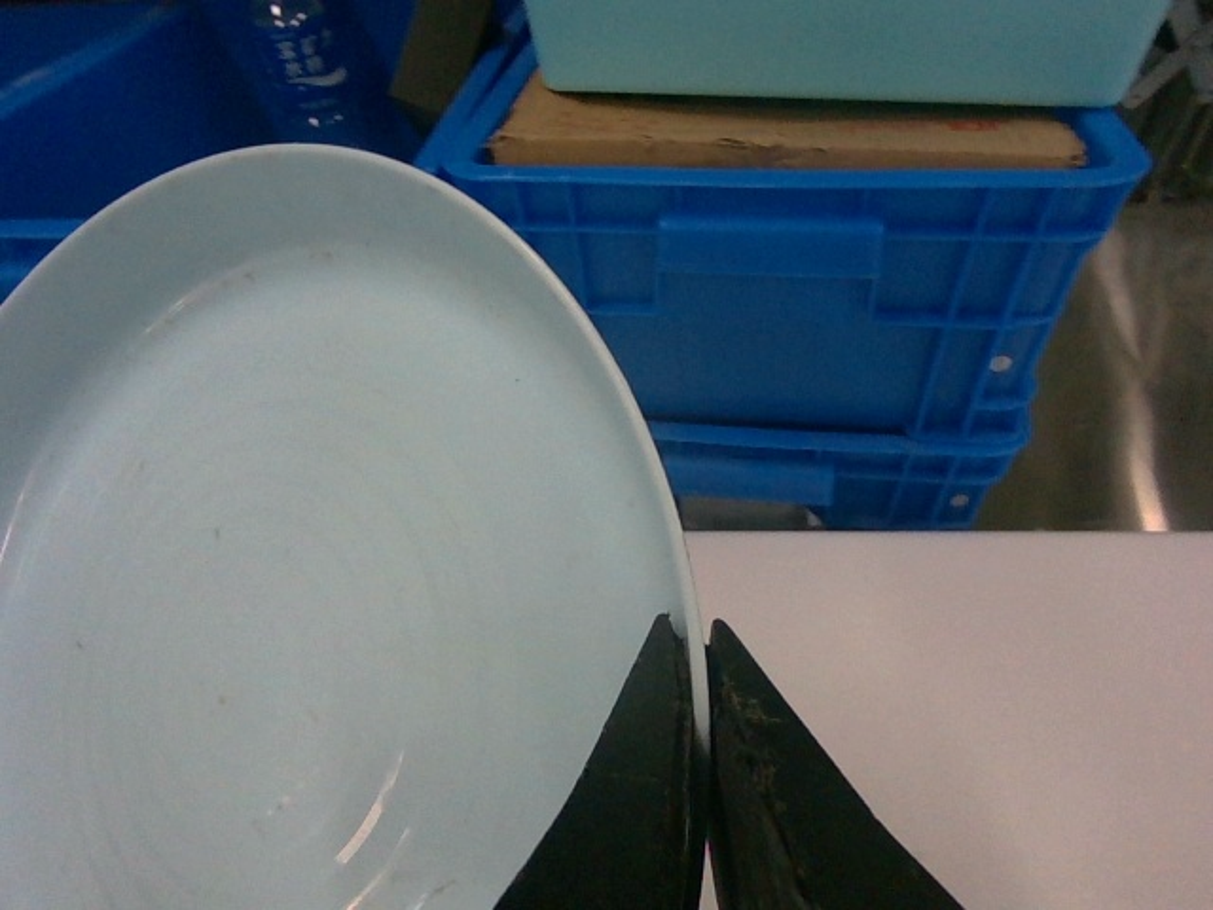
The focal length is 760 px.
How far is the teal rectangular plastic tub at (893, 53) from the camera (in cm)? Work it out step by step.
Real size ≈ 28.9 cm
Edge pixels: (539, 53), (1143, 53)
Size in the image = 1143 - 539 = 604 px
Distance from the camera = focal length * real size / size in the image = 760 * 28.9 / 604 = 36.4 cm
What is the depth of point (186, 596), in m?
0.14
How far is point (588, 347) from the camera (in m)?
0.10
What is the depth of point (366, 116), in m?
0.65
